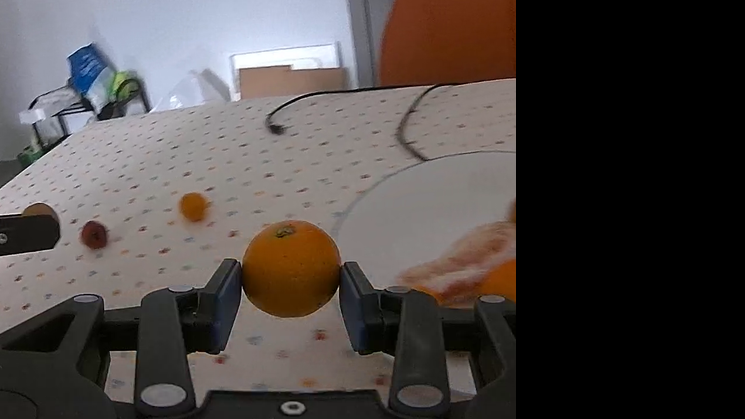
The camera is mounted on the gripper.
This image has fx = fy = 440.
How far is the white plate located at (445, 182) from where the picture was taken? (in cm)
The depth of the white plate located at (445, 182) is 28.7 centimetres.

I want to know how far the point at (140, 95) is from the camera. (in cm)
Along the camera's viewing axis, the point at (140, 95) is 200.5 centimetres out.

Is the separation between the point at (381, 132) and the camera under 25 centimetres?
no

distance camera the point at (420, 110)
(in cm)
The point at (420, 110) has a depth from the camera of 46.1 centimetres.

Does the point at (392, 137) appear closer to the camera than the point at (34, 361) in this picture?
no

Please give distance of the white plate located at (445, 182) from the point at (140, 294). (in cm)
The direct distance between the white plate located at (445, 182) and the point at (140, 294) works out to 22.9 centimetres.

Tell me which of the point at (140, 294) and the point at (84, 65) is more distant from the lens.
Between the point at (140, 294) and the point at (84, 65), the greater distance from the camera belongs to the point at (84, 65).

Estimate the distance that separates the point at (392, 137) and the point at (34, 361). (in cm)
The vector from the point at (392, 137) to the point at (34, 361) has a length of 40.7 centimetres.

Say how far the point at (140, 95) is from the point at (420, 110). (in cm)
The Euclidean distance from the point at (140, 95) to the point at (420, 110) measures 176.9 centimetres.

